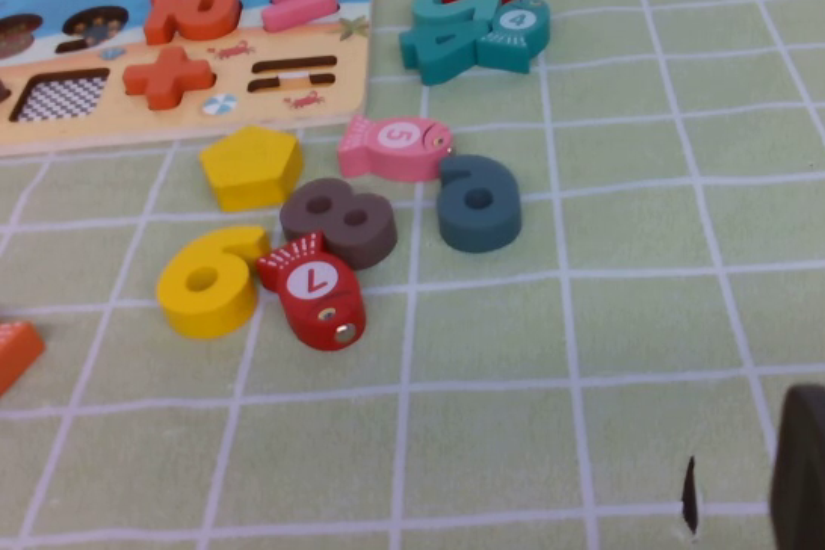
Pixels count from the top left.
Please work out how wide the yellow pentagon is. 3.4 centimetres.
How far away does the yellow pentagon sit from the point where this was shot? 31.6 centimetres.
